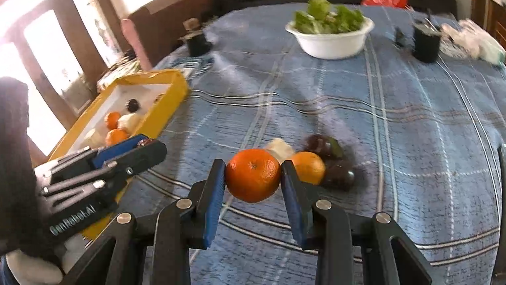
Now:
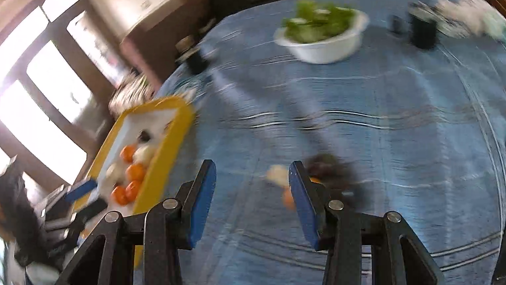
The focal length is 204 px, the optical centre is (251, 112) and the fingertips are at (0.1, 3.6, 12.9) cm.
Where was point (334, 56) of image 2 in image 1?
[339, 52]
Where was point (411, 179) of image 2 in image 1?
[411, 167]
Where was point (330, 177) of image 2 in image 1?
[330, 158]
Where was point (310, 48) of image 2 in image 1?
[317, 40]
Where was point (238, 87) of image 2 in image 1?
[239, 70]
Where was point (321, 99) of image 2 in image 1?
[322, 87]
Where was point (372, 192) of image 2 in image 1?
[373, 175]
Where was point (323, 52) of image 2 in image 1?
[329, 46]
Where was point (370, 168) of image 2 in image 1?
[372, 151]
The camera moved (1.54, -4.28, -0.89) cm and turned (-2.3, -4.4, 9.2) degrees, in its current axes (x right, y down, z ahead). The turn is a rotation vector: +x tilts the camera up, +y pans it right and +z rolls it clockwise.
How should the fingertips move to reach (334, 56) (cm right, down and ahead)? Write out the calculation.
Match in image 1: (339, 52)
Lens distortion: too large to triangulate
Depth by eye ≈ 28.2 cm
Right of the camera ≈ 12.7 cm
Down from the camera ≈ -8.6 cm
Offset = (right, down, depth) - fingertips = (12.7, -8.6, 28.2) - (0.1, 3.6, 12.9) = (12.6, -12.2, 15.3) cm
Between the fingers? no
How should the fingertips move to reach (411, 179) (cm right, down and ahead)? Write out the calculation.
Match in image 1: (411, 167)
Lens distortion: too large to triangulate
Depth by eye ≈ 14.3 cm
Right of the camera ≈ 15.5 cm
Down from the camera ≈ 6.5 cm
Offset = (right, down, depth) - fingertips = (15.5, 6.5, 14.3) - (0.1, 3.6, 12.9) = (15.4, 2.9, 1.4) cm
Between the fingers? no
